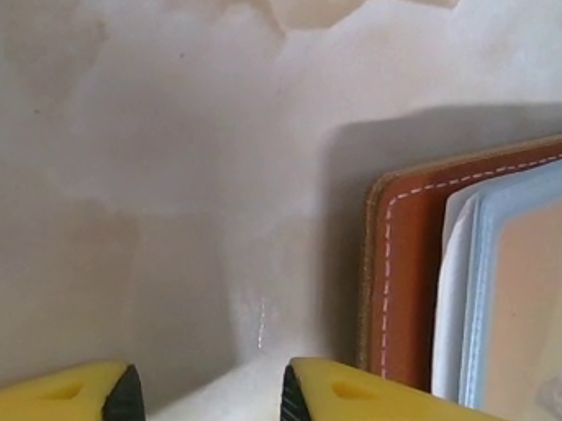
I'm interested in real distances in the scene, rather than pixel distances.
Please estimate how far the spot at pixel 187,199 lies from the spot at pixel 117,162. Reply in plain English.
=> ~1.2cm
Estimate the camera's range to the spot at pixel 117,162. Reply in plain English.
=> The depth is 8.2cm.
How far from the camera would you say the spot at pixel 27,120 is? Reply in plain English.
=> Close to 7.4cm.
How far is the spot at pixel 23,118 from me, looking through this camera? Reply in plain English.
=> 7.4cm.
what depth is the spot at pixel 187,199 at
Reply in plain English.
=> 9.0cm from the camera.
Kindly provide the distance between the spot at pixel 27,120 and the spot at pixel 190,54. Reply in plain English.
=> That's roughly 2.3cm.
